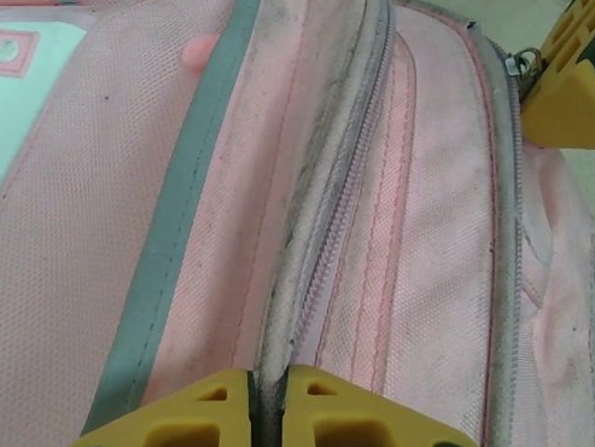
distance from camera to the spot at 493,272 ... 12 cm.
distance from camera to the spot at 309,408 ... 7 cm.
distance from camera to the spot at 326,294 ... 10 cm.
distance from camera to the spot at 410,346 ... 11 cm.
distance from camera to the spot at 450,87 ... 15 cm.
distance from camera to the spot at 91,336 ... 13 cm.
